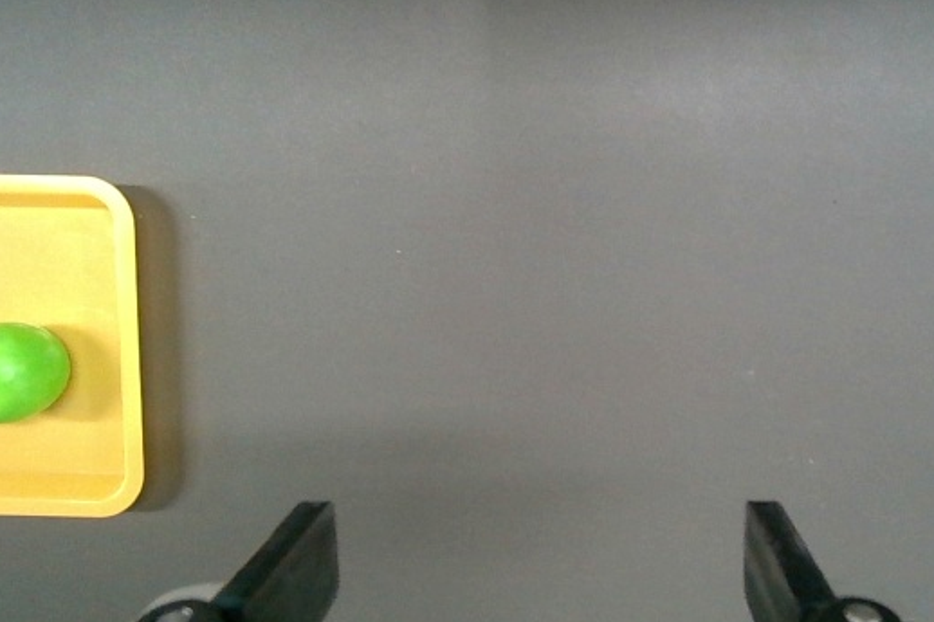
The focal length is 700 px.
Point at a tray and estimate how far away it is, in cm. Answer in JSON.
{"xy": [69, 458], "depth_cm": 57.1}
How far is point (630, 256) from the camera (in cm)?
54.6
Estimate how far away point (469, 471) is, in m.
0.57
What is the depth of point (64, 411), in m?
0.57
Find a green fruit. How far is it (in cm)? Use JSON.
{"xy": [29, 357], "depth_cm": 51.2}
